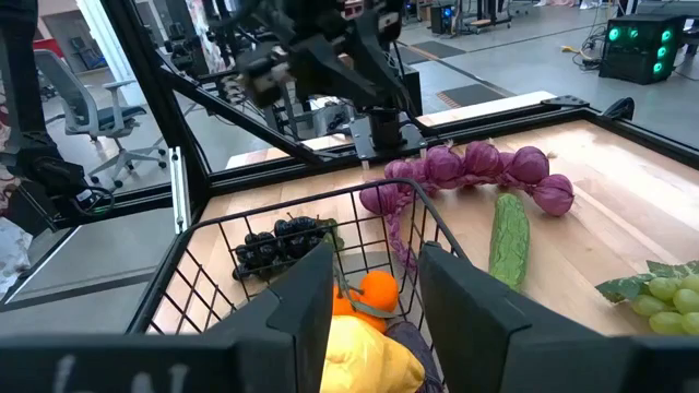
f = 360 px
Out of pixel x=492, y=50 and pixel x=58, y=280, the one further from the camera is pixel x=492, y=50.
In this image, the depth of pixel x=248, y=276 is roughly 0.44 metres.
The depth at pixel x=91, y=105 is 2.89 metres.
The depth of pixel x=665, y=38 is 2.79 metres.
